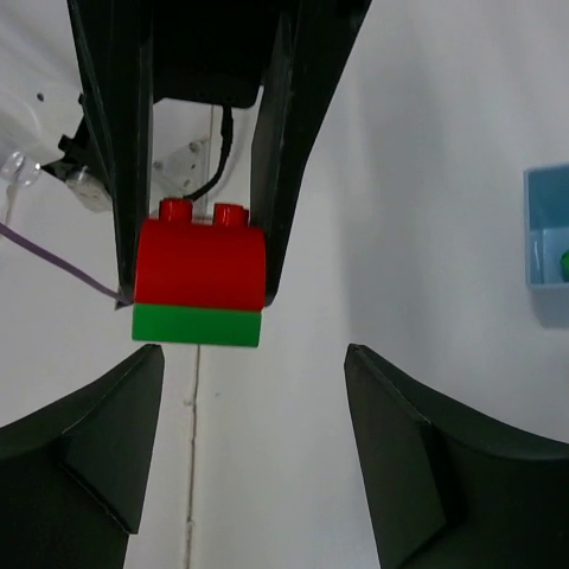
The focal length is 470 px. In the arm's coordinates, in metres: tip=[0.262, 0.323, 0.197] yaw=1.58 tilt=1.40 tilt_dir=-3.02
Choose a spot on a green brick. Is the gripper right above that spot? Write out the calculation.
Green brick: pixel (157, 323)
Spot straight below the gripper: (253, 357)
Error right in the picture ≈ 0.001 m
Error up in the picture ≈ -0.005 m, after correcting for the viewing angle (in raw pixels, the point is above the landing spot)
Picture right, in the arm's axes = (cos(yaw), sin(yaw)) = (cos(1.58), sin(1.58)) = (-0.009, 1.000)
Picture up, in the arm's axes = (-sin(yaw), cos(yaw)) = (-1.000, -0.009)
Move = error right × picture right + error up × picture up = 0.001 × (-0.009, 1.000) + (-0.005) × (-1.000, -0.009) = (0.005, 0.001) m
Goal = tip + move = (0.262, 0.323) + (0.005, 0.001) = (0.267, 0.324) m
Length of the move = √(0.005² + 0.001²) = 0.005 m
Lined up (within 0.02 m)? 0.005 < 0.02, so yes
